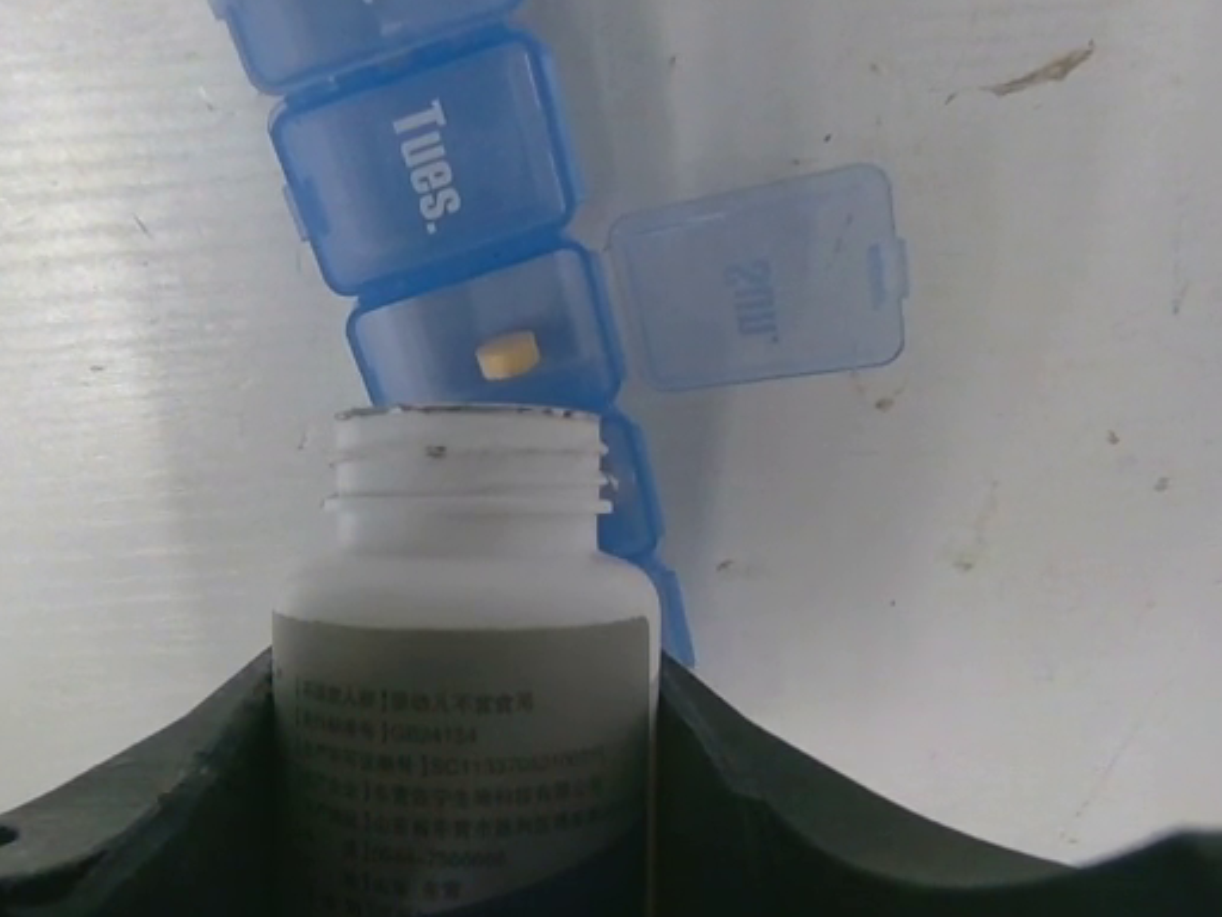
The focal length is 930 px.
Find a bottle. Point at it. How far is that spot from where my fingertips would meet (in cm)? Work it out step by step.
Where the fingertips would meet: pixel (469, 661), depth ≈ 14.9 cm
Bottle: pixel (466, 657), depth ≈ 10.0 cm
Forward = object depth − fingertip depth = 10.0 − 14.9 = -4.9 cm
Right of the fingertips ≈ 0.0 cm
Down from the fingertips ≈ -0.6 cm
Total distance = √(forward² + right² + down²) = √((-4.9)² + 0.0² + (-0.6)²) = 4.9 cm
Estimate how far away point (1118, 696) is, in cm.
20.8
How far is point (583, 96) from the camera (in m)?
0.146
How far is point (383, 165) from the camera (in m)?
0.128
